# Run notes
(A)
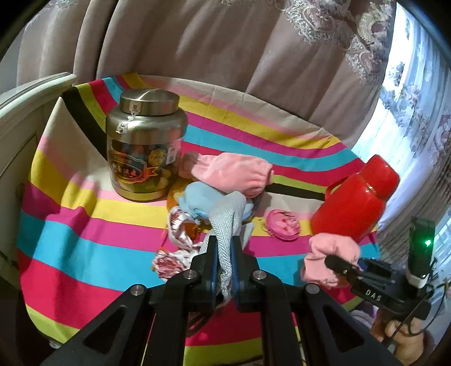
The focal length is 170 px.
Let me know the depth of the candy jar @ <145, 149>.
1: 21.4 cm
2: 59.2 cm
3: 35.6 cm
1

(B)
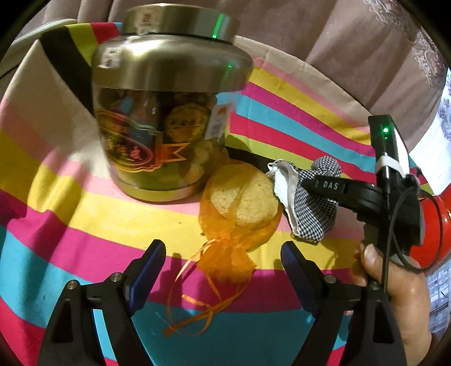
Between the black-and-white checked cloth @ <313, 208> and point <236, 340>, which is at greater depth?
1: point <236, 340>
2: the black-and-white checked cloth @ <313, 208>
2

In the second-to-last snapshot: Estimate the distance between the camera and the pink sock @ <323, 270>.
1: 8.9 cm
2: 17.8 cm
2

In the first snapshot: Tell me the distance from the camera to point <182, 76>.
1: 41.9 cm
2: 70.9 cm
1

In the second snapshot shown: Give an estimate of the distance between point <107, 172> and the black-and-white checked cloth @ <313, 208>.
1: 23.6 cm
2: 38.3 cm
1

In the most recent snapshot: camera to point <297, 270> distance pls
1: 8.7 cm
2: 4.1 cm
1

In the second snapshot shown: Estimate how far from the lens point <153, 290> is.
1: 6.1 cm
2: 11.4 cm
2

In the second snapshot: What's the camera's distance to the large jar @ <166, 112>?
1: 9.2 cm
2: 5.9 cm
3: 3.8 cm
1

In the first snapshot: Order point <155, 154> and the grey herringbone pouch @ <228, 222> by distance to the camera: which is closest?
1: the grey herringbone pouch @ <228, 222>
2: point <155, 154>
1

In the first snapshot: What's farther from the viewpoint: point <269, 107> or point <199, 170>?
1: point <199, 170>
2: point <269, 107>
2

